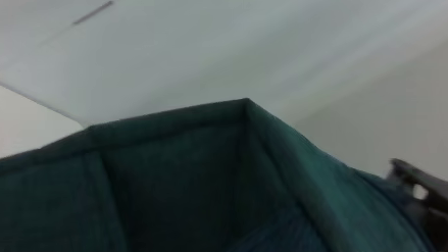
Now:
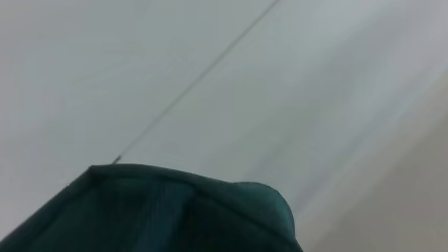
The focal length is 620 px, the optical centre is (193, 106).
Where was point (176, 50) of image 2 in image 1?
out of view
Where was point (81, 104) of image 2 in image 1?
out of view
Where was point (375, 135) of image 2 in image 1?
[376, 38]
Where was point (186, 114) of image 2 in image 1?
out of view
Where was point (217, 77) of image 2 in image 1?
out of view
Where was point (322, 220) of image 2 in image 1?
[296, 109]
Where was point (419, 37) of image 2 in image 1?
out of view
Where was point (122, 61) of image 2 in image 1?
out of view
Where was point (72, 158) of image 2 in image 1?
out of view
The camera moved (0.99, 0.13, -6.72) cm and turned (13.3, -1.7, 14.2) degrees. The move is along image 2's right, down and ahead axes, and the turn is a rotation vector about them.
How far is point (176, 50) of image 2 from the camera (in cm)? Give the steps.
Same point in image 1: out of view, so can't triangulate
Depth by eye ≈ 57.9 cm
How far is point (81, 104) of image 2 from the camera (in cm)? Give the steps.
Same point in image 1: out of view, so can't triangulate
Depth by eye ≈ 54.8 cm
